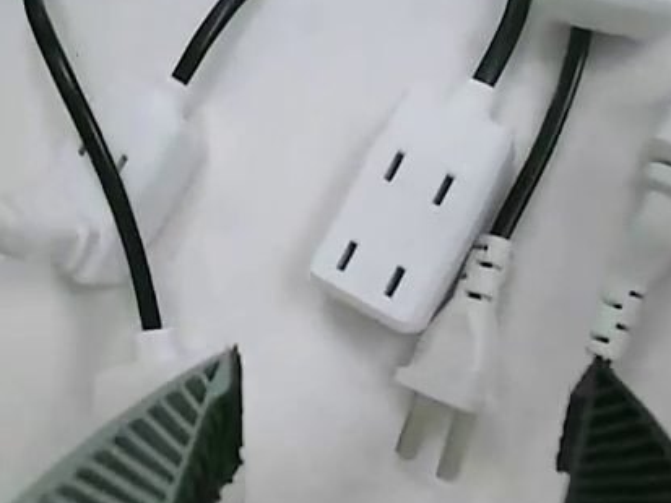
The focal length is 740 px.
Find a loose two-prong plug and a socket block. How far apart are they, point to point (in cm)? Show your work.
Loose two-prong plug: pixel (447, 386), depth ≈ 15.2 cm
Socket block: pixel (413, 214), depth ≈ 15.3 cm
Difference across the image ≈ 3.6 cm
Depth difference = 15.3 - 15.2 = 0.1 cm
Straight-line distance = √(difference across the image² + depth difference²) = √(3.6² + 0.1²) = 3.6 cm
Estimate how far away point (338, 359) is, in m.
0.164
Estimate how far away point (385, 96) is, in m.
0.173
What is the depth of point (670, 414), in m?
0.141
